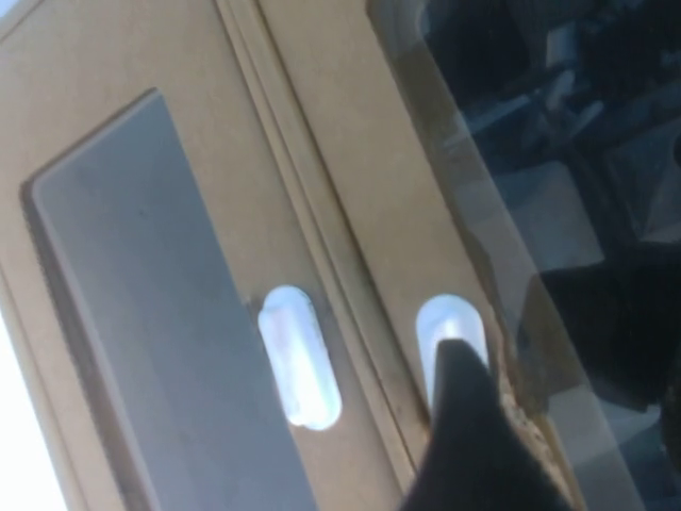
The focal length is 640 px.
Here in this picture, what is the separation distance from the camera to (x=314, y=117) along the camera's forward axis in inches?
6.46

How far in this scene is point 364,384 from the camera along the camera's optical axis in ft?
0.546

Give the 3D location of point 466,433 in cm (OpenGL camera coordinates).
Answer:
(1.7, -2.2, -8.1)

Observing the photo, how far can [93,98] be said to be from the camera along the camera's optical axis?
20.3 centimetres

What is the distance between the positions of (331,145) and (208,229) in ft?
0.158

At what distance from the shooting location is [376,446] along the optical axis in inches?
6.60

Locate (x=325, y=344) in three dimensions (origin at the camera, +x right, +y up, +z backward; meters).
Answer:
(-0.002, -0.022, -0.172)

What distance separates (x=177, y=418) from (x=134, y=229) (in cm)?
6.1

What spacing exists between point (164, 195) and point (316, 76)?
6.3 centimetres

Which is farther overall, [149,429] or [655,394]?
[149,429]

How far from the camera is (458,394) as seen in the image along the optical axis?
0.302 ft

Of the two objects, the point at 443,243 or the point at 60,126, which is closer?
the point at 443,243

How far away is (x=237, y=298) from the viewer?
0.185 metres

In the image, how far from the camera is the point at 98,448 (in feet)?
0.707

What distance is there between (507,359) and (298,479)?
0.071 meters

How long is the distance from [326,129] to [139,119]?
0.066 meters

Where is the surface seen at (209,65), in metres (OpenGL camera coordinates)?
(-0.034, 0.055, -0.179)

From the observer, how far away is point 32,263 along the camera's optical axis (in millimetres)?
223

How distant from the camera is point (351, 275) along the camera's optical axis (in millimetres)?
164

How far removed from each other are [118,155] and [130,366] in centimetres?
6.8

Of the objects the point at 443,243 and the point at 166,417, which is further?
the point at 166,417
